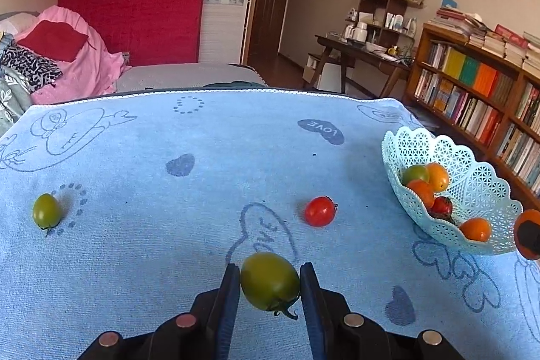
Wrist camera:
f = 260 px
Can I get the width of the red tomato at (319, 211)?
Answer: ~1.2 inches
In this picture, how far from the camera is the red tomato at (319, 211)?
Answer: ~8.7 inches
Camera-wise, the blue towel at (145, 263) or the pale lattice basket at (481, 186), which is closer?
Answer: the blue towel
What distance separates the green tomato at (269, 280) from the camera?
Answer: ~4.5 inches
